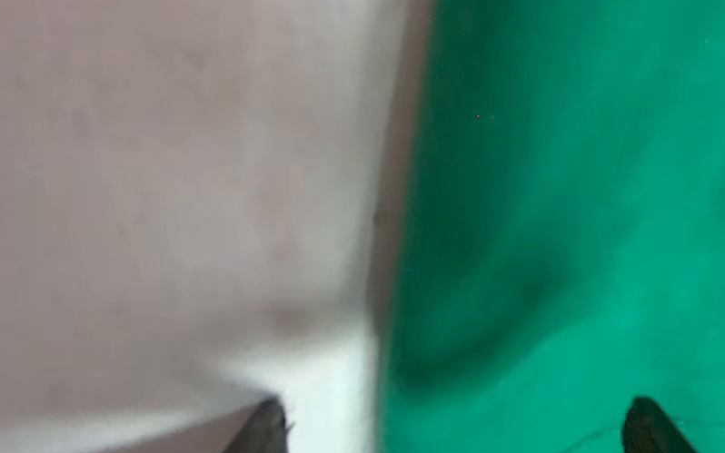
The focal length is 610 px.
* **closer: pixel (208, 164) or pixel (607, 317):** Pixel (208, 164).
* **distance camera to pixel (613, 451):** 14.8 cm.
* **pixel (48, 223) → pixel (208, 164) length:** 1.6 cm.
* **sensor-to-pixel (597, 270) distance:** 9.6 cm.
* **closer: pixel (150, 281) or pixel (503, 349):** Pixel (150, 281).
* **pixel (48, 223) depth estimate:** 6.9 cm.
